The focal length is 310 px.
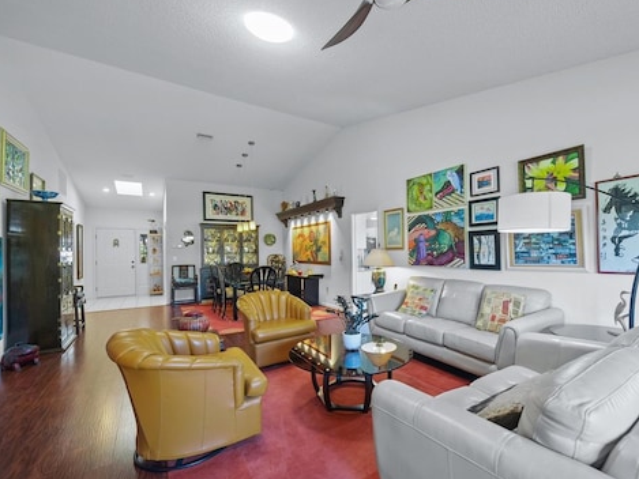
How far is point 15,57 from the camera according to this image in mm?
4241

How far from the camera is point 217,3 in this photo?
2.70m

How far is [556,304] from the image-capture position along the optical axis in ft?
9.24

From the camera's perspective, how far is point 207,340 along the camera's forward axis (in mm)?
2516

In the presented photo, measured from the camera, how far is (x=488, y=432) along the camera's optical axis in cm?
96

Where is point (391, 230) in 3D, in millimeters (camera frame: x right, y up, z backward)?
(1209, 129, -4804)

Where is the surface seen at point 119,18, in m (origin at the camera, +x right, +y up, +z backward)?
(-1.79, 2.03, -3.17)

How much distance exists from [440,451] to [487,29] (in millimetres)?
3107

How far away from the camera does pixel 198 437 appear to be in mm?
1910

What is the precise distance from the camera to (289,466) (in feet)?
6.09

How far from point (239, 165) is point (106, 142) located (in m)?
2.37

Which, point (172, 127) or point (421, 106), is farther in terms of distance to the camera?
point (172, 127)

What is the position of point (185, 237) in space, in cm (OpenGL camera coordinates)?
(-318, 2, -808)

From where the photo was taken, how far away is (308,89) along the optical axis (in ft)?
13.7

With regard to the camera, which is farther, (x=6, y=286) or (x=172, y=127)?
(x=172, y=127)

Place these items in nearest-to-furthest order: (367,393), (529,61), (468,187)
(367,393), (529,61), (468,187)

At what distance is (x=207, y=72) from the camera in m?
3.99

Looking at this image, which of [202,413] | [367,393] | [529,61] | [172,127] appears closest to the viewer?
[202,413]

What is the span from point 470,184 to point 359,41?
2037 millimetres

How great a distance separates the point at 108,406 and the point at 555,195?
4007mm

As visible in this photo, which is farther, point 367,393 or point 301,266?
point 301,266

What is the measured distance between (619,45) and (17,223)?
655cm

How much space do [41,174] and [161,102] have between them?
231 cm
